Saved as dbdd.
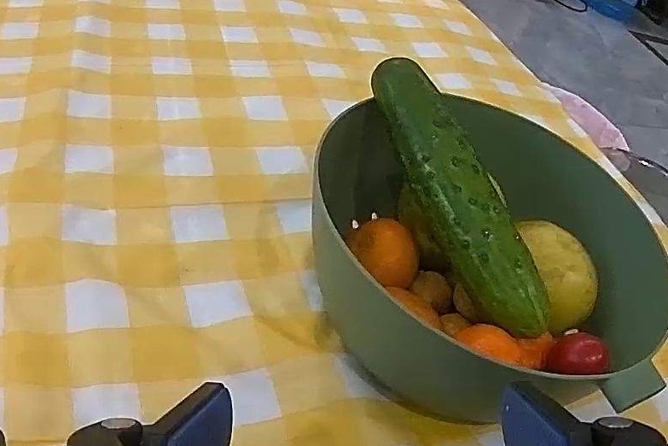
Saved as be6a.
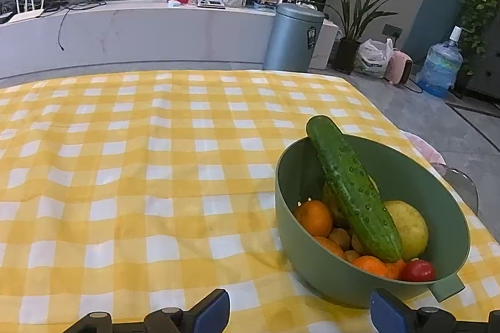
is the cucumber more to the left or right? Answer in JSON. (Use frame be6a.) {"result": "right"}
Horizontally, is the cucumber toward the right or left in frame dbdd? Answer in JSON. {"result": "right"}
